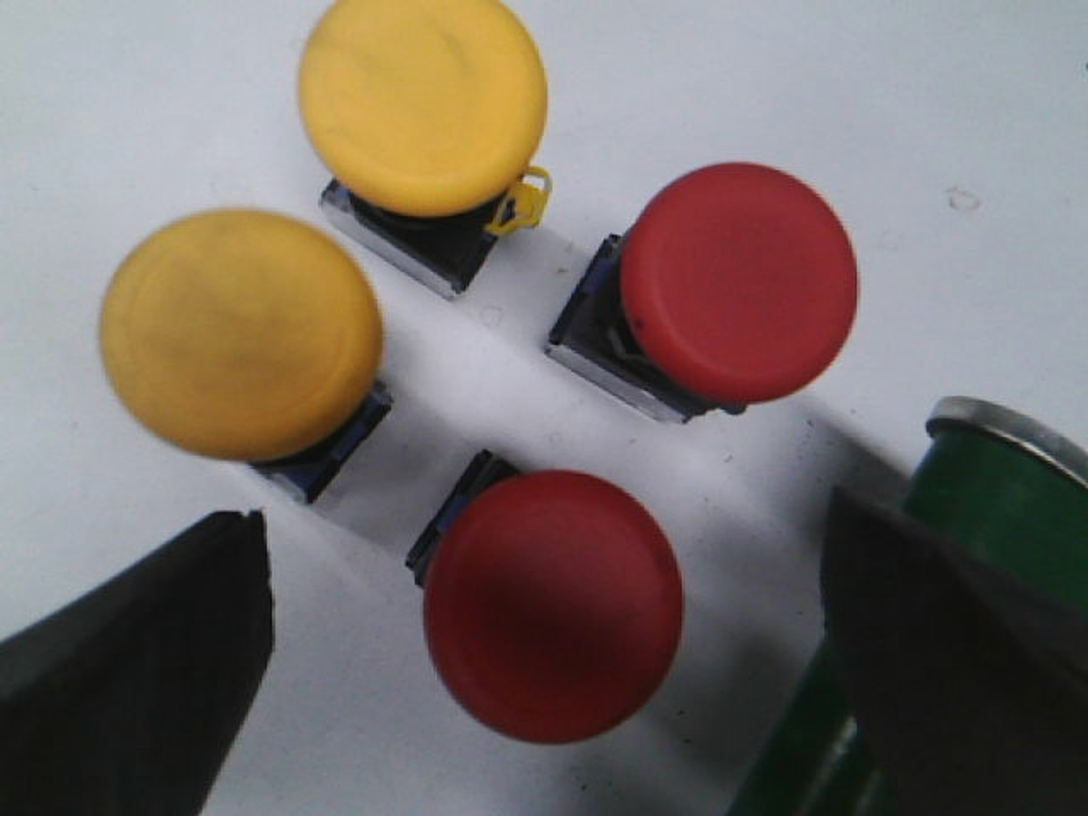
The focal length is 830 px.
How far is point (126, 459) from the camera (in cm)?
18.7
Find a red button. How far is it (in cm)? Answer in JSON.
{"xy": [553, 607], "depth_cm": 12.2}
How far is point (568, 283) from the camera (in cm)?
20.5
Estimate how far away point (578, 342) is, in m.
0.172
